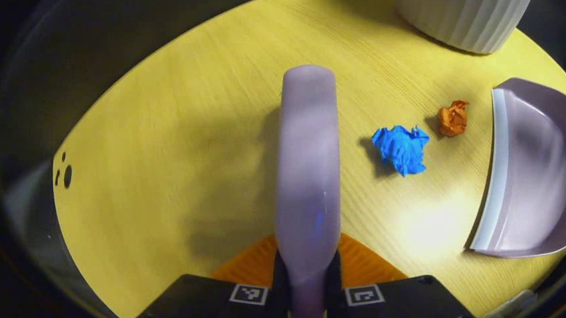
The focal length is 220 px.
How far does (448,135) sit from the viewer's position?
141mm

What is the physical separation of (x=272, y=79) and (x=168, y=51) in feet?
0.655

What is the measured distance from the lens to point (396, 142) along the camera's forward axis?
136 mm

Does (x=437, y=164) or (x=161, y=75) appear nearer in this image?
(x=437, y=164)

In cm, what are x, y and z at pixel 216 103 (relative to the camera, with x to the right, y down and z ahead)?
(-6.7, -6.1, 19.6)

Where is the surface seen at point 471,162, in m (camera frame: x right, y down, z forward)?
(0.164, 0.009, 0.132)

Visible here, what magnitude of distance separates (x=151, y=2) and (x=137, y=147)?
233mm

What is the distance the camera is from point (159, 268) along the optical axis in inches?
6.26

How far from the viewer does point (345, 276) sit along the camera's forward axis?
7.9 cm

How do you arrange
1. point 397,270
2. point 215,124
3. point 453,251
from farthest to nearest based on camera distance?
1. point 215,124
2. point 453,251
3. point 397,270

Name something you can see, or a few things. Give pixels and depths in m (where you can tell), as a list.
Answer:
- orange wad (452,117): 0.138 m
- dustpan (533,173)
- small lilac broom (308,160): 0.105 m
- blue paper wad (401,147): 0.134 m
- round yellow table (179,146): 0.189 m

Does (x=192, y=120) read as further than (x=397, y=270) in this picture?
Yes

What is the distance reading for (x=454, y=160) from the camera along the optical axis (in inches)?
5.41

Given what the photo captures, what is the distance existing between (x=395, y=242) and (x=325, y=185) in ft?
0.294

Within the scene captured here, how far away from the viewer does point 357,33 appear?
0.194 metres

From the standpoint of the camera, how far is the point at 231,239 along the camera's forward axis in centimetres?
15.4

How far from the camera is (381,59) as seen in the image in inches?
7.01

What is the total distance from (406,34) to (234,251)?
31.9 cm
